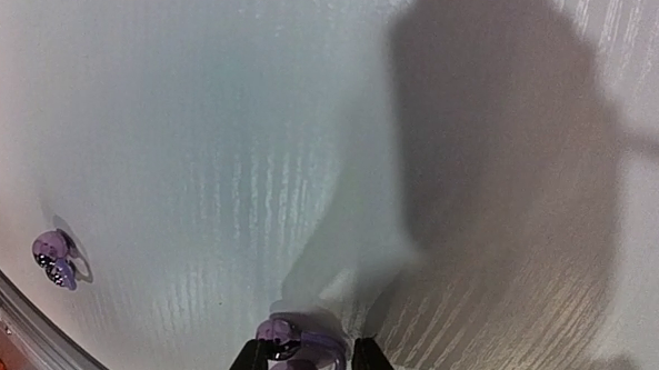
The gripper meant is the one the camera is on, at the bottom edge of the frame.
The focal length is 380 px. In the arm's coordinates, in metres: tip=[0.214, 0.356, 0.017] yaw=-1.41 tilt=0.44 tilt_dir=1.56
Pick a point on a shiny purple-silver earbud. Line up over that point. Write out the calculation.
Shiny purple-silver earbud: at (301, 352)
Spot straight below the gripper: (317, 342)
Offset right in the picture ≈ -0.005 m
Offset up in the picture ≈ -0.004 m
Picture right, in the arm's axes = (cos(yaw), sin(yaw)) = (cos(-1.41), sin(-1.41)) = (0.160, -0.987)
Picture up, in the arm's axes = (-sin(yaw), cos(yaw)) = (0.987, 0.160)
Move = offset right * picture right + offset up * picture up = -0.005 * (0.160, -0.987) + (-0.004) * (0.987, 0.160) = (-0.005, 0.004) m
Goal = tip + move = (0.214, 0.356) + (-0.005, 0.004) = (0.209, 0.360) m
Distance to move = sqrt((-0.005)^2 + 0.004^2) = 0.006 m
Lined up before the move (within 0.02 m)? 0.006 < 0.02, so yes
